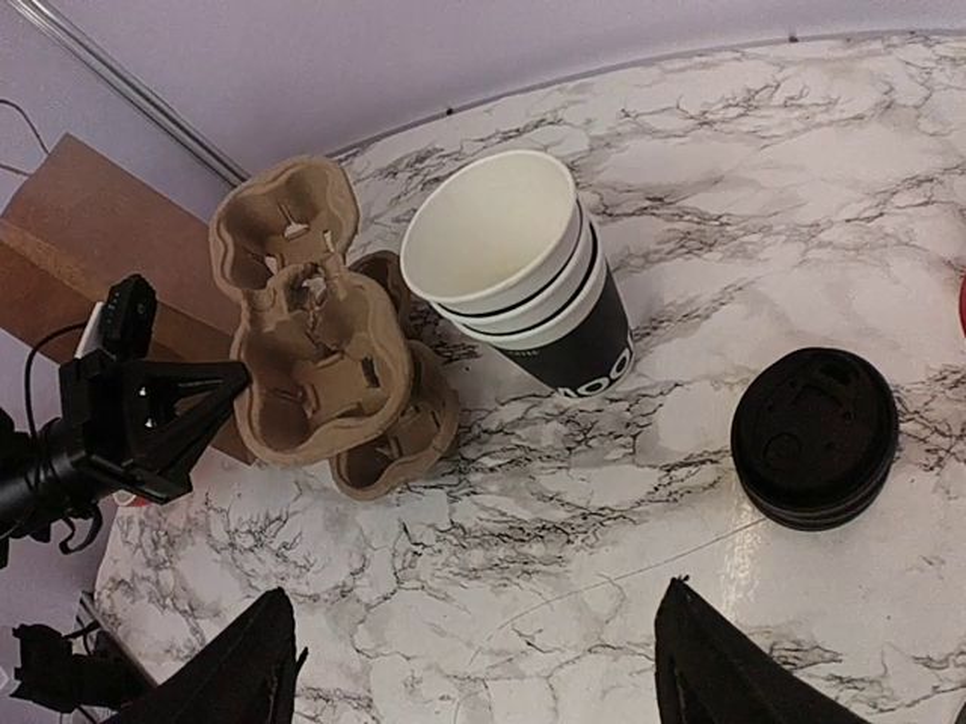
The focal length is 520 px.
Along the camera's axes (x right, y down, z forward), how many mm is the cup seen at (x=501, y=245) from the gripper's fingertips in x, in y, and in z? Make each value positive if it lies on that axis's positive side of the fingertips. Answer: (14, -108, 161)
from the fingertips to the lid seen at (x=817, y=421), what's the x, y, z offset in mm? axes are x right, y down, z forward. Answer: (161, -22, 112)
